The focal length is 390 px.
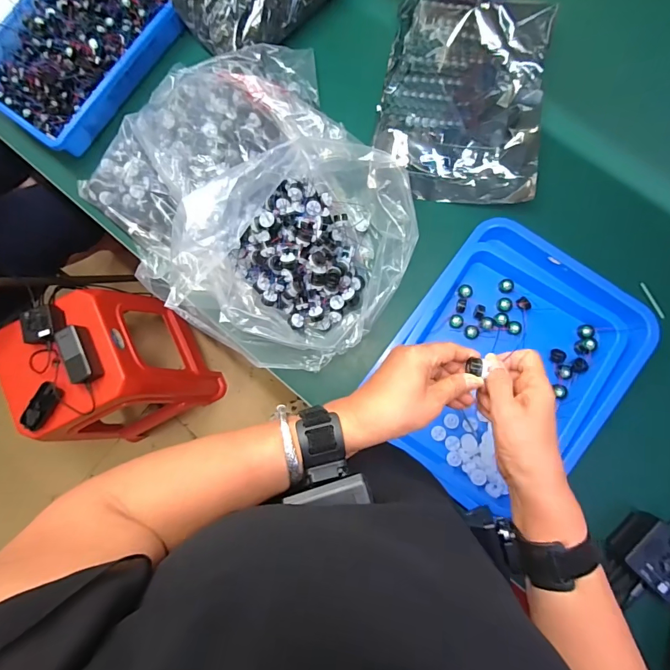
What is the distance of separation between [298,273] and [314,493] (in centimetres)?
33.8

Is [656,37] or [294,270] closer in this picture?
[294,270]

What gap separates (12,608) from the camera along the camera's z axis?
18.2cm

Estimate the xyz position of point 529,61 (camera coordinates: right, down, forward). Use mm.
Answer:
(310, -436, 613)

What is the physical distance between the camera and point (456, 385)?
0.358 meters

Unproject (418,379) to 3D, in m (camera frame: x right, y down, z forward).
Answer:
(0.070, 0.037, 0.332)

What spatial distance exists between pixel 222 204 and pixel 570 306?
51.7 centimetres

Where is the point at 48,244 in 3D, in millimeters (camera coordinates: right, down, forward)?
(-764, -242, 1035)

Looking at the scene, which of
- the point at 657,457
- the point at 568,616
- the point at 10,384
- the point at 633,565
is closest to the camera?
the point at 568,616

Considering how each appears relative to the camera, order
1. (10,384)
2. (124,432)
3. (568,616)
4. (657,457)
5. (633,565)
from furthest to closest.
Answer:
(124,432)
(10,384)
(657,457)
(633,565)
(568,616)

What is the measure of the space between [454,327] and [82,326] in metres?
0.849

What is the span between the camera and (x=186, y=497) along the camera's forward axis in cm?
28.4

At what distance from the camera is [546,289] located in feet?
1.930

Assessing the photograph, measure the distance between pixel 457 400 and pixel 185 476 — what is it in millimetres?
246

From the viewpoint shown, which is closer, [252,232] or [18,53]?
[252,232]

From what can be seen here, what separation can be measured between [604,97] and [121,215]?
0.900 m

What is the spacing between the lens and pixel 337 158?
0.574 metres

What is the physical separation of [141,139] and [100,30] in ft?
0.798

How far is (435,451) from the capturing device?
1.906 ft

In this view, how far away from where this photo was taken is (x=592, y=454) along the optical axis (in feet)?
2.017

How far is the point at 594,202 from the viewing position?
2.092 ft

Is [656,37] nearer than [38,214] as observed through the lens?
Yes

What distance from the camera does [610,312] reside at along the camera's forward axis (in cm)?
57.3
